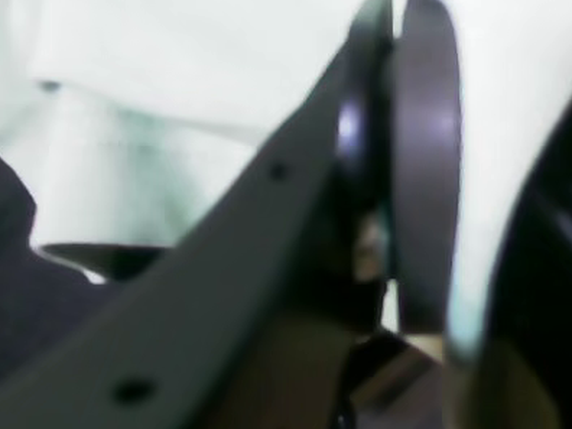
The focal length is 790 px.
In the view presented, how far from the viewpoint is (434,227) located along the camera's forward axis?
90 mm

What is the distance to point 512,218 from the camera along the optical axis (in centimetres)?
8.4

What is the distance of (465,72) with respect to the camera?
8.7 cm

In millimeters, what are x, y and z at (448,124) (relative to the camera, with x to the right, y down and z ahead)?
(18, -10, 86)

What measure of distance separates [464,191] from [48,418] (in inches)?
1.85

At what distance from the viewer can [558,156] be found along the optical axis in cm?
8.1

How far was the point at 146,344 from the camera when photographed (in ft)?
0.218

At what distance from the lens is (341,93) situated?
0.302 feet

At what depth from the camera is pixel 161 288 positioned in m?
0.073

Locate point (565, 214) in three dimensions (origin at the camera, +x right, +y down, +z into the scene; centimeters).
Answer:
(2.8, 0.0, 7.6)

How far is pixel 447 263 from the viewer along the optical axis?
0.300ft

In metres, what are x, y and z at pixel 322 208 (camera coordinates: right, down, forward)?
(0.004, -0.001, 0.081)

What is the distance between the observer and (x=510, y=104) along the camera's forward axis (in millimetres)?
84
